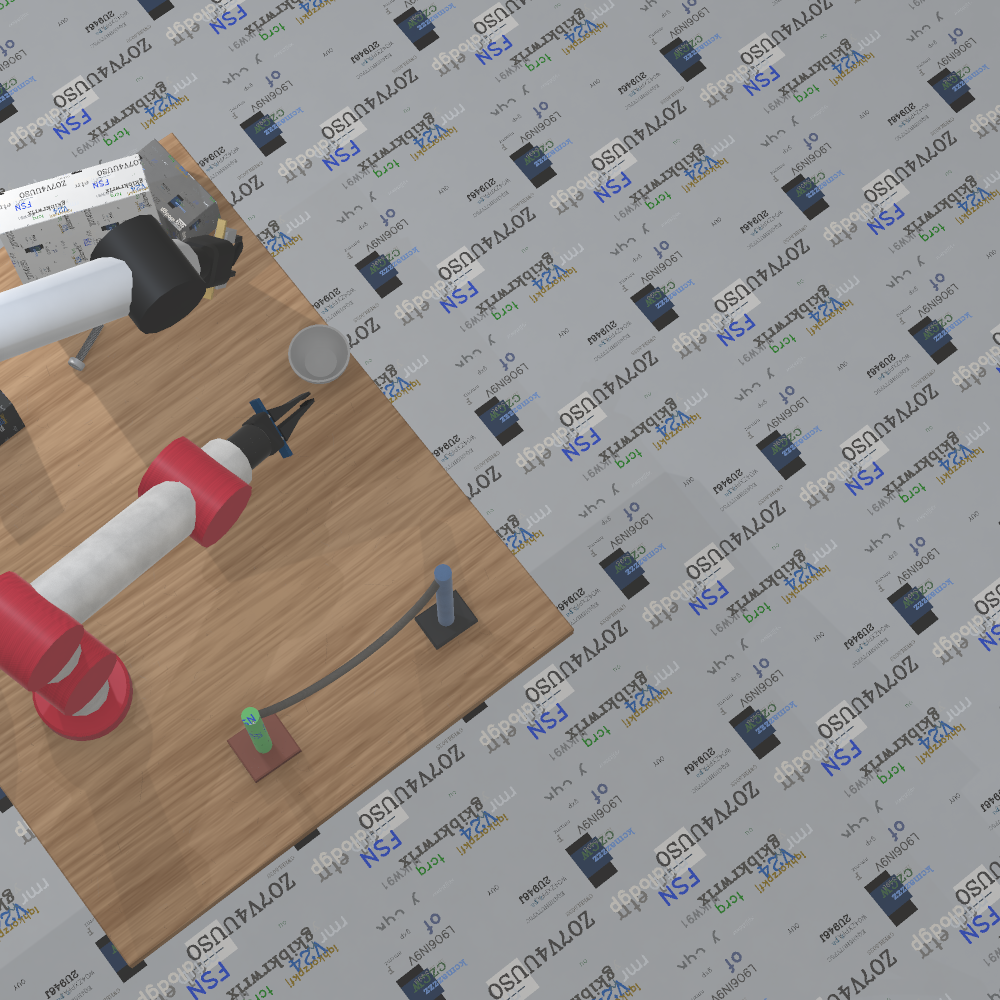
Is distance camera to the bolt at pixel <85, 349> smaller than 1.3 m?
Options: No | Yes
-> No
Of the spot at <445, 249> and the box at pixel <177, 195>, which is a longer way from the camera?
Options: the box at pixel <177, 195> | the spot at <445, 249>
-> the spot at <445, 249>
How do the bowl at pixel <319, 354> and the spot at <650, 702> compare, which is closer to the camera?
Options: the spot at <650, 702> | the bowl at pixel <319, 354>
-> the bowl at pixel <319, 354>
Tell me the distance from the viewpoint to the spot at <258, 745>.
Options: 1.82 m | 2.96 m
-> 2.96 m
